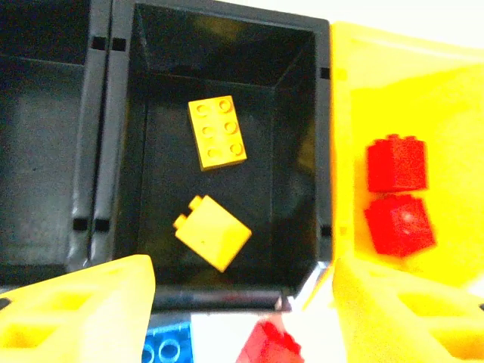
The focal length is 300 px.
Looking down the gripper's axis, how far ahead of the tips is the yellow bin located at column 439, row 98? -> Close to 16.5cm.
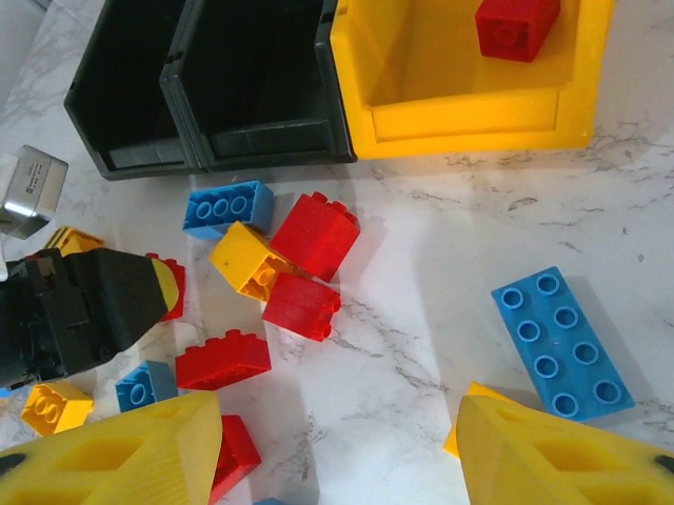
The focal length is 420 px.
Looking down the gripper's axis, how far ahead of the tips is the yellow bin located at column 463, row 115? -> Close to 15.0cm.
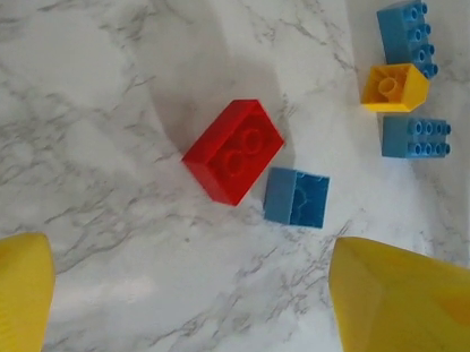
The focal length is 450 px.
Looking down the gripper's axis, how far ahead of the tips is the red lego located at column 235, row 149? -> Close to 12.2cm.
